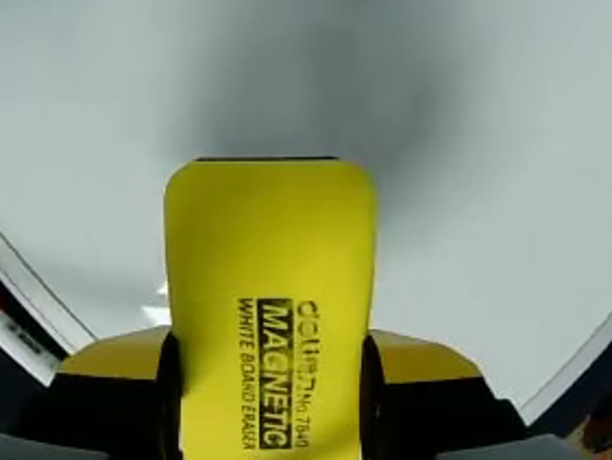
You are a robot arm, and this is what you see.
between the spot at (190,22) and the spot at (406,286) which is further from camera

the spot at (406,286)

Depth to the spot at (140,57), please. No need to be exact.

roughly 16cm

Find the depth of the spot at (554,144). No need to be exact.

roughly 18cm

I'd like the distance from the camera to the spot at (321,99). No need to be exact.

roughly 17cm

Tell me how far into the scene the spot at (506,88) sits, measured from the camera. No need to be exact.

roughly 17cm

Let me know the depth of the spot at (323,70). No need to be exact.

roughly 17cm

